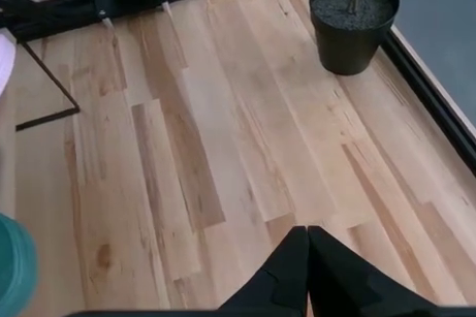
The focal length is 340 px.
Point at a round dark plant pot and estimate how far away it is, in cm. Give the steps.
Position in the image: (348, 46)
Endpoints: (316, 35), (386, 35)
Size in pixels = 386 - 316 = 70 px
True size ≈ 9.9 cm
Depth = focal length * true size / size in pixels = 340 * 9.9 / 70 = 48.1 cm
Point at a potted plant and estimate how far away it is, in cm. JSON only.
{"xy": [350, 18], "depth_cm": 46.4}
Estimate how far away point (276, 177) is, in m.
0.455
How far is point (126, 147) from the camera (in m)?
0.490
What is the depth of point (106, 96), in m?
0.538
